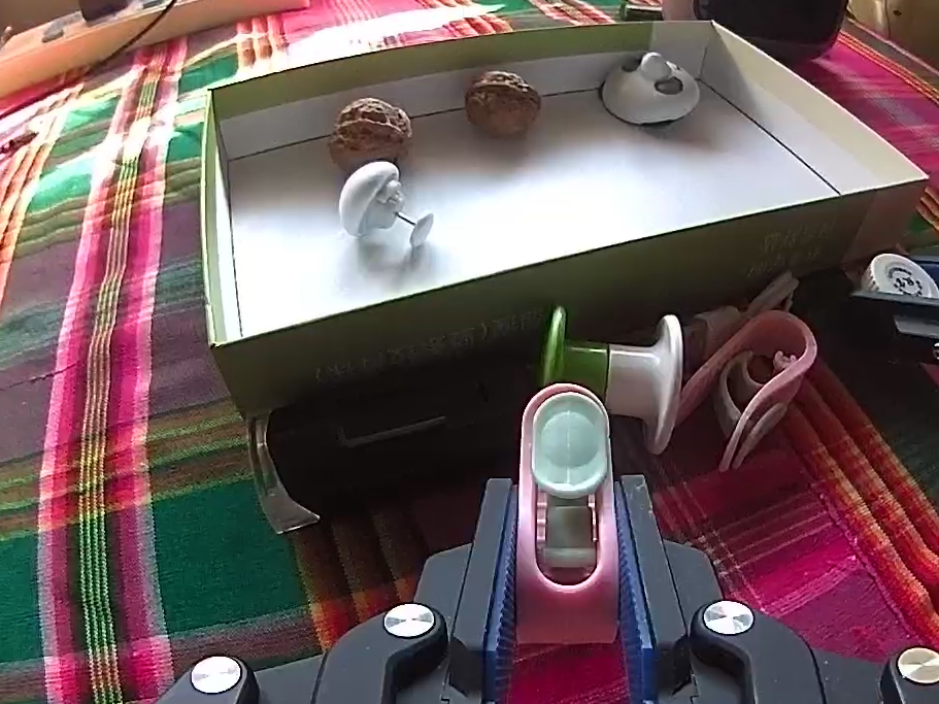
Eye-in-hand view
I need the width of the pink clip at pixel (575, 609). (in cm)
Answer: 1.7
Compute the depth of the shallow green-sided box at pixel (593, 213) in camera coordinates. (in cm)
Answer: 22.3
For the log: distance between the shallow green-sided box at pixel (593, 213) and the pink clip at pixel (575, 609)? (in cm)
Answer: 15.3
